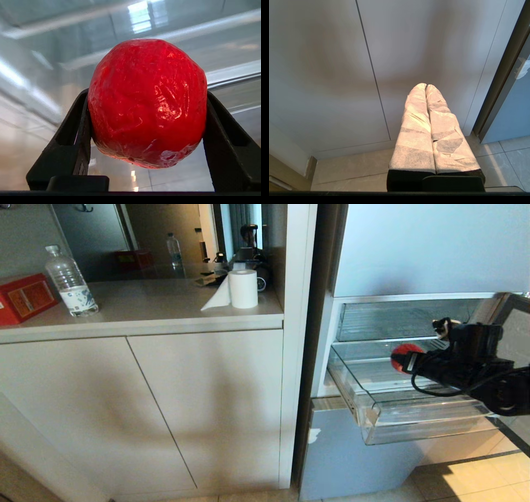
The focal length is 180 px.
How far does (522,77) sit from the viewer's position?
69.9cm

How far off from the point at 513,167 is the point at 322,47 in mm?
1182

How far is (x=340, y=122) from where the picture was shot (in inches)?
34.45

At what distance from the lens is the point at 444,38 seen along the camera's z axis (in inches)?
24.18

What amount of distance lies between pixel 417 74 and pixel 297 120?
55.6cm

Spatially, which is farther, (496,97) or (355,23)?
(496,97)

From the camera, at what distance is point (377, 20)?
1.764ft

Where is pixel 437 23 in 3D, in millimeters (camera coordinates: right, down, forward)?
(120, -239, 570)

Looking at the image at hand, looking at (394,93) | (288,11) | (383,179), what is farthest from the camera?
(383,179)

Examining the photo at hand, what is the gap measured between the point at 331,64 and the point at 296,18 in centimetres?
16.7

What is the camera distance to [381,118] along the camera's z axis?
0.902m

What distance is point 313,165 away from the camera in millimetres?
1064

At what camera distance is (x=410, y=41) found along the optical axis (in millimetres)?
603

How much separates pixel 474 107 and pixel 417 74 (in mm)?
427

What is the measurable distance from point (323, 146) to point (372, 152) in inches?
11.48

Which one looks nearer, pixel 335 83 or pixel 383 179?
pixel 335 83

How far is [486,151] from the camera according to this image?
3.639 ft

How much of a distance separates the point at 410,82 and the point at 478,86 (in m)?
0.341

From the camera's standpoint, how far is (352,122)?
88.4 centimetres

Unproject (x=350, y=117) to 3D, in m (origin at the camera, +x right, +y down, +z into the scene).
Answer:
(-0.231, 0.089, 0.856)

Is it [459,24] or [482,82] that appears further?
[482,82]

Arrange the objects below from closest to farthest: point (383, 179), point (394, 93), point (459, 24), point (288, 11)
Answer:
point (288, 11)
point (459, 24)
point (394, 93)
point (383, 179)

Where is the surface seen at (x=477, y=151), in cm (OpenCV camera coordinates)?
(49.2, 34.0, 111.2)
